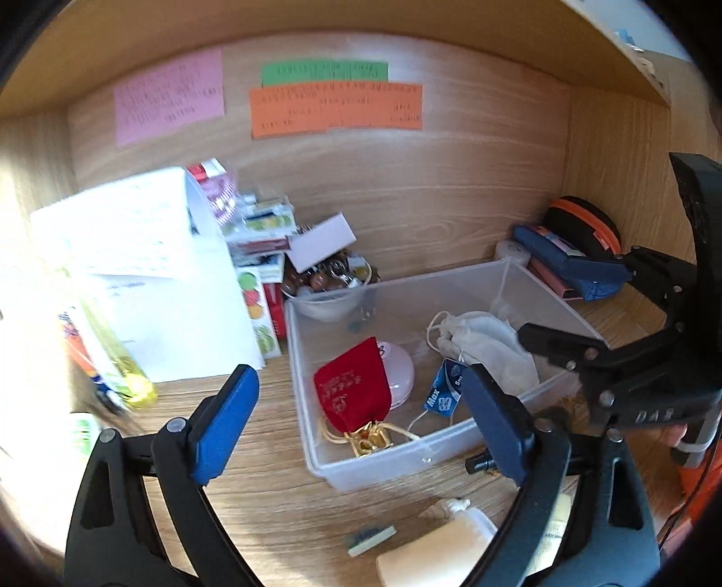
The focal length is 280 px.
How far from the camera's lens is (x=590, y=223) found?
12.14 inches

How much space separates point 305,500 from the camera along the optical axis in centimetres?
16.0

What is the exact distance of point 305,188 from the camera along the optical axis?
0.311m

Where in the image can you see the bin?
[361,470]

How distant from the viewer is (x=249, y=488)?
163 millimetres

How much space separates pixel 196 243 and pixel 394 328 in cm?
21.9

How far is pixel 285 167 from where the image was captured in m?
0.290

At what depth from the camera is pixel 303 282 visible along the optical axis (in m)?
0.289

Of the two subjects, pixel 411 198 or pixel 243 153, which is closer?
pixel 243 153

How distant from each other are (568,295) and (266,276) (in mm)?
413

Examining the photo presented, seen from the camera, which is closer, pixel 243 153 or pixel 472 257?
pixel 243 153

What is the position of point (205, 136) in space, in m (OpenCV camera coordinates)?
(-0.173, -0.174, 0.239)

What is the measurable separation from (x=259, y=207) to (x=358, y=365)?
6.94 inches

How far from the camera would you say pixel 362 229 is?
1.183 ft

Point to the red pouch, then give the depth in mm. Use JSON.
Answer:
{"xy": [354, 391], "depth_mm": 194}

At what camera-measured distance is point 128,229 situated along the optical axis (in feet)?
0.425

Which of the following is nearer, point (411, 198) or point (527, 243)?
point (411, 198)

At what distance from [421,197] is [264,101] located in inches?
9.34

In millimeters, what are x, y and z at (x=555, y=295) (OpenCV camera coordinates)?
(194, 4, 227)
